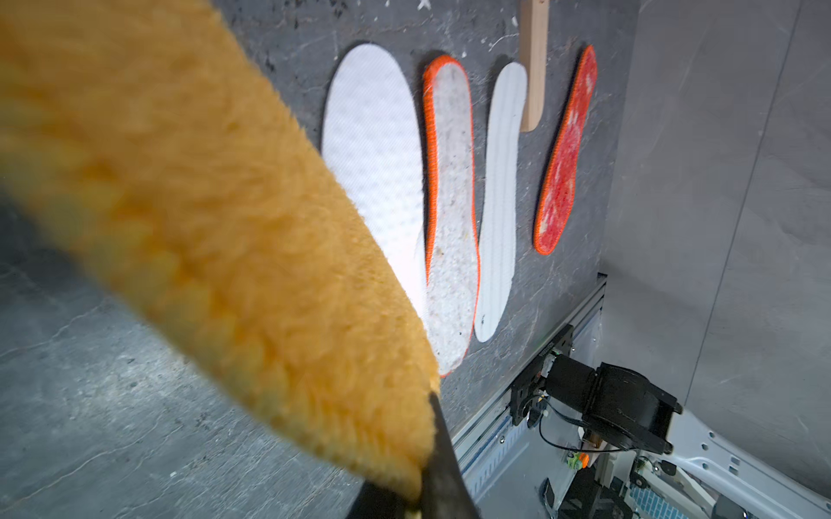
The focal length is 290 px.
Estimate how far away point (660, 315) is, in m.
0.601
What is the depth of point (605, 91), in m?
0.432
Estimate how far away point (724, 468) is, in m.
0.313
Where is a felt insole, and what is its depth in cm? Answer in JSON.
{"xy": [497, 236], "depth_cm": 29.5}
